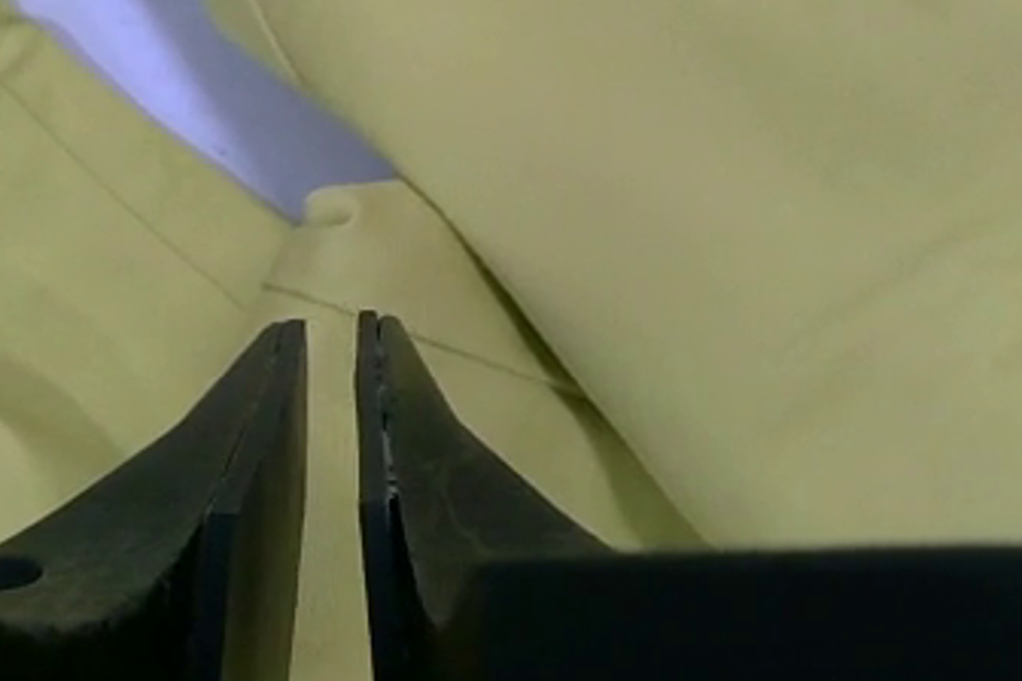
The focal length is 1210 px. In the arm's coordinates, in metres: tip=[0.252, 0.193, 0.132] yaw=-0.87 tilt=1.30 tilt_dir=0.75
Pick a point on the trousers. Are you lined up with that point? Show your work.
Trousers: pixel (399, 229)
Going straight down, the gripper lands at: (434, 494)
Gap right in the image ~ 0.003 m
Gap up in the image ~ 0.034 m
Image right, in the arm's axes = (cos(yaw), sin(yaw)) = (cos(-0.87), sin(-0.87)) = (0.645, -0.764)
Image up, in the arm's axes = (-sin(yaw), cos(yaw)) = (0.764, 0.645)
Move = gap right * image right + gap up * image up = 0.003 * (0.645, -0.764) + 0.034 * (0.764, 0.645) = (0.028, 0.020) m
Goal = tip + move = (0.252, 0.193) + (0.028, 0.020) = (0.280, 0.213) m
Length of the move = sqrt(0.028**2 + 0.020**2) = 0.034 m
Lined up (within 0.02 m)? 0.034 >= 0.02, so no
